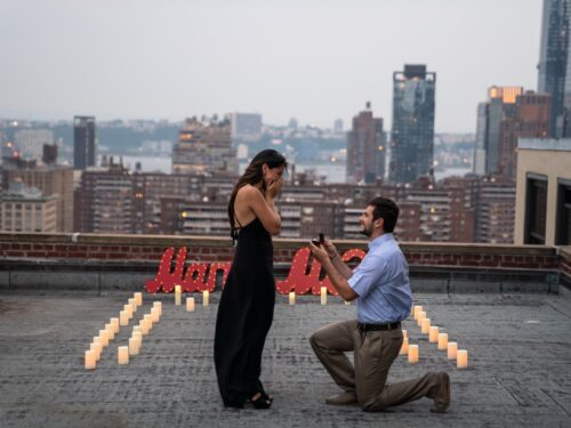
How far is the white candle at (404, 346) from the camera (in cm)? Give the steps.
Opposite edges: (407, 338), (402, 355)
True span ≈ 18.1 cm
Apparent span = √((407 − 402)² + (355 − 338)²) = 18 px
Focal length ≈ 980 px
Distance = focal length × true span ÷ apparent span = 980 × 18.1 ÷ 18 = 985.4 cm
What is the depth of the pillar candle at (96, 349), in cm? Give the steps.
Opposite edges: (94, 336), (99, 360)
True span ≈ 23.5 cm
Apparent span = √((99 − 94)² + (360 − 336)²) = 25 px
Distance = focal length × true span ÷ apparent span = 980 × 23.5 ÷ 25 = 921.2 cm
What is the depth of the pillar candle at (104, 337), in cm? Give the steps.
Opposite edges: (102, 329), (106, 346)
True span ≈ 18.2 cm
Apparent span = √((106 − 102)² + (346 − 329)²) = 17 px
Distance = focal length × true span ÷ apparent span = 980 × 18.2 ÷ 17 = 1049.2 cm
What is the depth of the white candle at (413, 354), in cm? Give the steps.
Opposite edges: (413, 344), (413, 363)
True span ≈ 18.8 cm
Apparent span = 363 − 344 = 19 px
Distance = focal length × true span ÷ apparent span = 980 × 18.8 ÷ 19 = 969.7 cm
